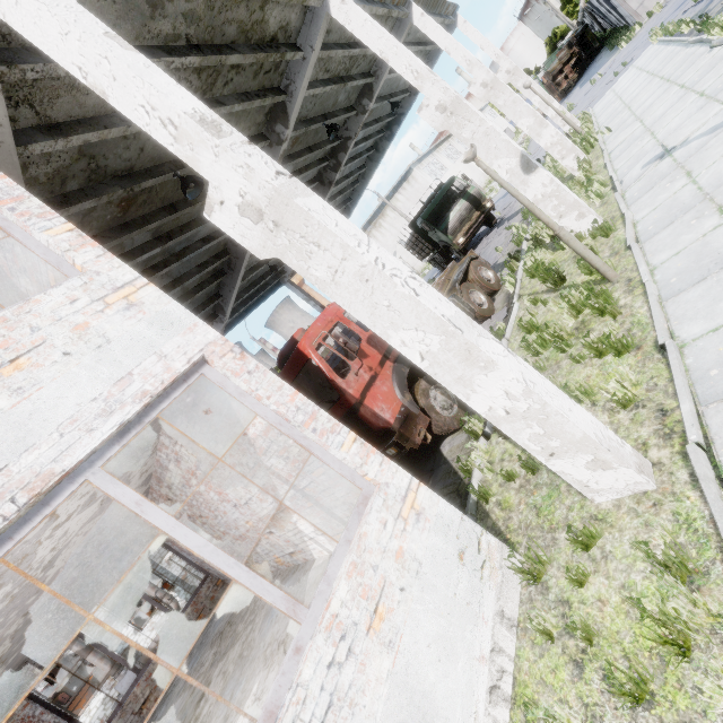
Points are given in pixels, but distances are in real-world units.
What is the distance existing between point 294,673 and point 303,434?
1882mm

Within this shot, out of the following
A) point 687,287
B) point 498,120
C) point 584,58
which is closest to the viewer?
point 687,287

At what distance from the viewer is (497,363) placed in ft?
10.4

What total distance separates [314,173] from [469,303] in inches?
411

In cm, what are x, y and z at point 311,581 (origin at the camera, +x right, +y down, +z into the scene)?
(-78, 343, 564)

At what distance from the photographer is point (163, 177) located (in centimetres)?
739

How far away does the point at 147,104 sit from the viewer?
9.69ft

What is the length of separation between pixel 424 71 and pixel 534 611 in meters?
9.57

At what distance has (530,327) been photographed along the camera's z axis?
7.53 m

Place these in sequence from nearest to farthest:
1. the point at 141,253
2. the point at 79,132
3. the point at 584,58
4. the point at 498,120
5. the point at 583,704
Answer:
the point at 583,704 < the point at 79,132 < the point at 141,253 < the point at 584,58 < the point at 498,120

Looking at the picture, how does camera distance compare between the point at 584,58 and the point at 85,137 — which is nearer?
the point at 85,137

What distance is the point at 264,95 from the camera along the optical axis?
27.8 feet

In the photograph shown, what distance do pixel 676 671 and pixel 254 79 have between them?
11083mm

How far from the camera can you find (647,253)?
5.89 metres

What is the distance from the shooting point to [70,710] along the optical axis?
898 inches

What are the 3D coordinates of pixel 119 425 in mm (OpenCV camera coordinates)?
(-1923, 507, 2869)

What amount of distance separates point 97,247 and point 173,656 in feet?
37.1

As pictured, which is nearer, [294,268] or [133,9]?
[294,268]

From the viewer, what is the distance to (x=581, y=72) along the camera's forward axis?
109 ft

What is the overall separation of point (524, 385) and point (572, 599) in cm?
204

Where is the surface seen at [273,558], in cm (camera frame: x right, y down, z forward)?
(-174, 392, 720)

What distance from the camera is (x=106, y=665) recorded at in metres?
21.5

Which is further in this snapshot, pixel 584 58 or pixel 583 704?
pixel 584 58
